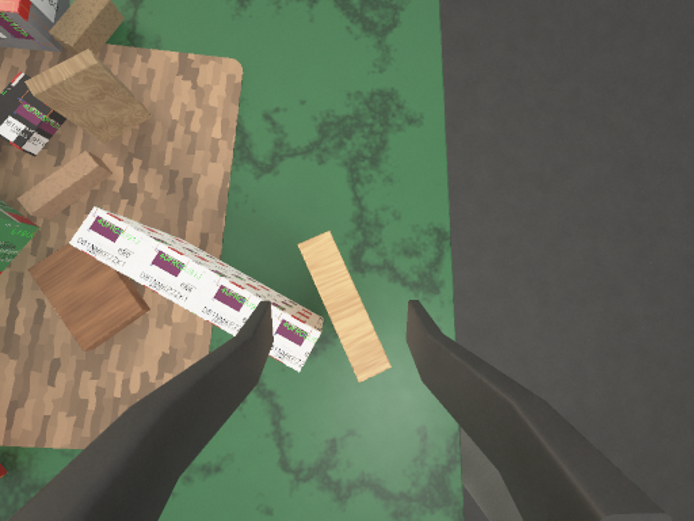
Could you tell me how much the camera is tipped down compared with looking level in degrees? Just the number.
83
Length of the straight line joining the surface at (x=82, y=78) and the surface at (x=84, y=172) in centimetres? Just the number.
10.1
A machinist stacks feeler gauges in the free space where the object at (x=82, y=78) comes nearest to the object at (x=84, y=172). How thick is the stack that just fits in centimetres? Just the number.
1.9
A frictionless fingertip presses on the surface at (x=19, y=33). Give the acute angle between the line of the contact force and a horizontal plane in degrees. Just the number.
0
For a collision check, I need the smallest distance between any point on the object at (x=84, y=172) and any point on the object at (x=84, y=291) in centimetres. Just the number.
4.5
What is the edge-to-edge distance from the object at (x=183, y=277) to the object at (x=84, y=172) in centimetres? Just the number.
11.6
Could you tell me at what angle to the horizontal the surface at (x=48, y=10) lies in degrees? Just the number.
90
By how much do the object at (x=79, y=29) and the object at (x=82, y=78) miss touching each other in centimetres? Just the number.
8.5
